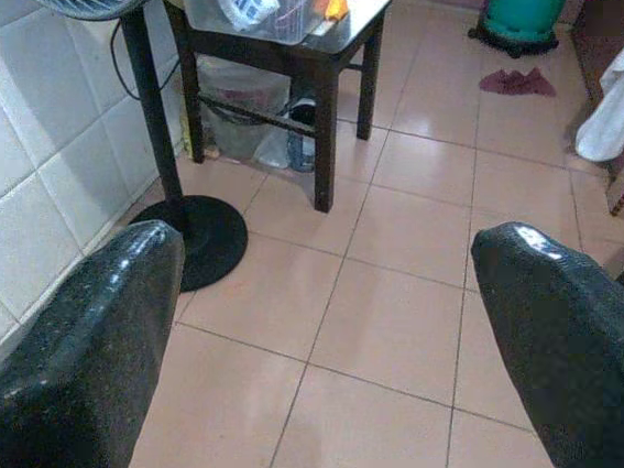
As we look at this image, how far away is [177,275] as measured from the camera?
0.100 metres

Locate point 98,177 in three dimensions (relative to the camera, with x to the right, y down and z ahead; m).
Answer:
(-0.460, -0.121, 0.971)

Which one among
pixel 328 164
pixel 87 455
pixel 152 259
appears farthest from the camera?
pixel 328 164

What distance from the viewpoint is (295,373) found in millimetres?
855

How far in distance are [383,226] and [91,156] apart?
26.31 inches

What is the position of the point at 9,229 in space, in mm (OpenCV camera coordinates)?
(-534, -8, 800)

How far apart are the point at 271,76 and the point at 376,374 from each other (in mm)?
700

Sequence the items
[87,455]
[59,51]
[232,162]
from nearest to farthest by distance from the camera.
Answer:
[87,455], [59,51], [232,162]

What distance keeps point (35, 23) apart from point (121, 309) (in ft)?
2.879

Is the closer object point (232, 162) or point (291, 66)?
point (291, 66)

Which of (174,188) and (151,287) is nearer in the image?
(151,287)

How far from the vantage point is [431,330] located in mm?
914

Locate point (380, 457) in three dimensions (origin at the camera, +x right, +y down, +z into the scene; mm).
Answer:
(116, 379, 763)

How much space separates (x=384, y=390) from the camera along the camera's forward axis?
0.837 metres

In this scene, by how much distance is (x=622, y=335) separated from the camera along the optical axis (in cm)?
6.0

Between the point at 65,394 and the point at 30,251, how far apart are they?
93.7 cm

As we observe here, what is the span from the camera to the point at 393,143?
1.323 m

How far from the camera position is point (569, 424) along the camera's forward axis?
69 mm

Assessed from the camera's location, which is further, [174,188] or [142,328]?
[174,188]

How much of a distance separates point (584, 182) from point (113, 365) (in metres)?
1.422

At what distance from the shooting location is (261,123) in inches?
44.35

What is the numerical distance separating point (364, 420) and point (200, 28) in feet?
2.669

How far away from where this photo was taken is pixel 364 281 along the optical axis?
38.89 inches
